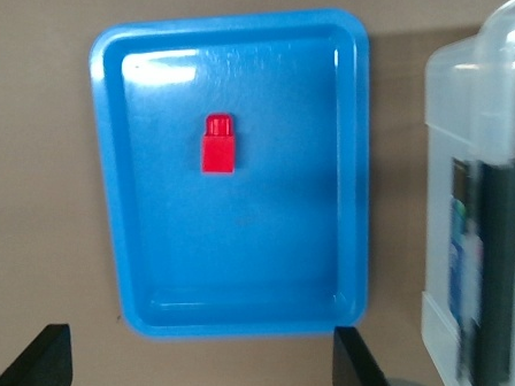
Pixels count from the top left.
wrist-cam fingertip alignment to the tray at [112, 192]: 11 centimetres left, 3 centimetres up.
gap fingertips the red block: 29 centimetres.
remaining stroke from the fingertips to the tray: 30 centimetres.
